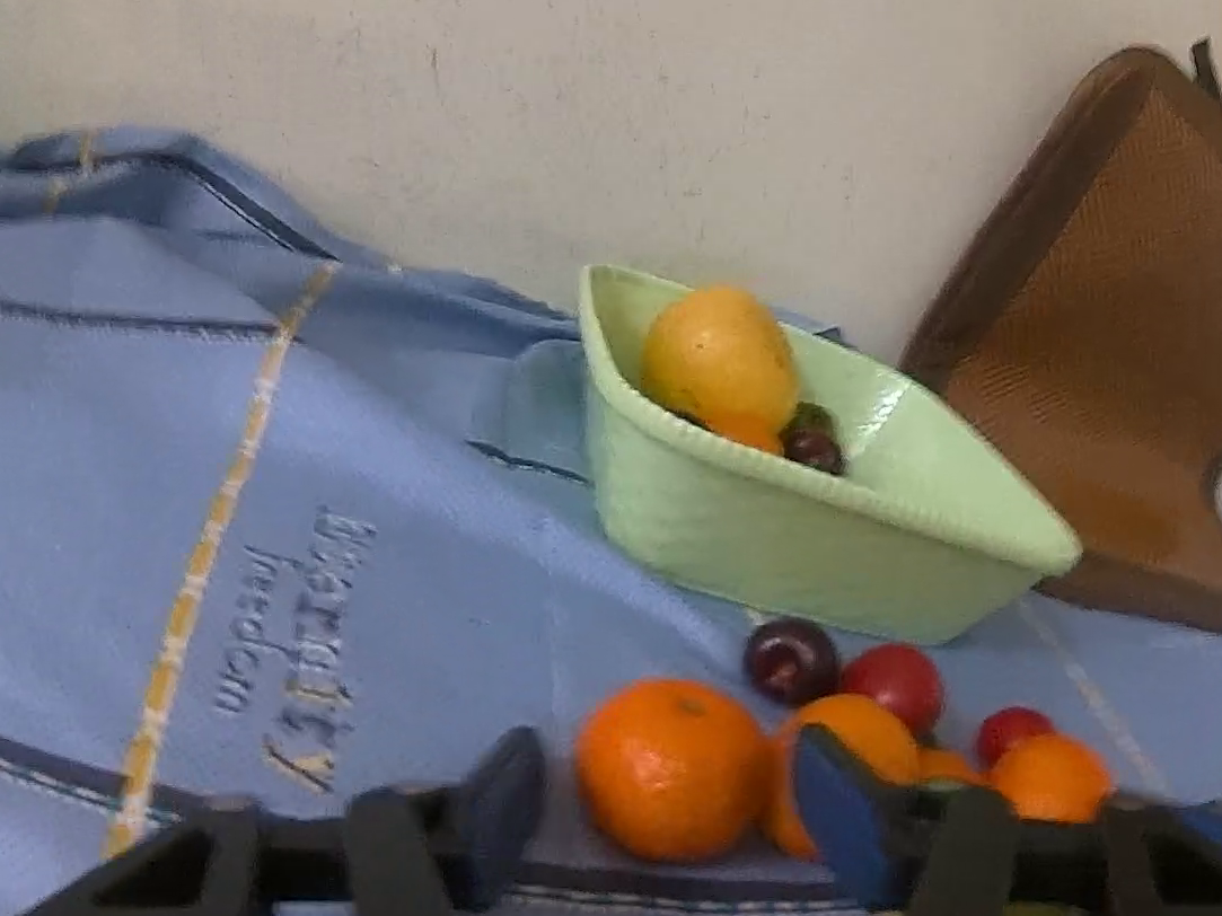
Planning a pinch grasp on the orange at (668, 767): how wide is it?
About 4.0 centimetres.
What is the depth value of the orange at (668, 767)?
Looks like 15.3 centimetres.
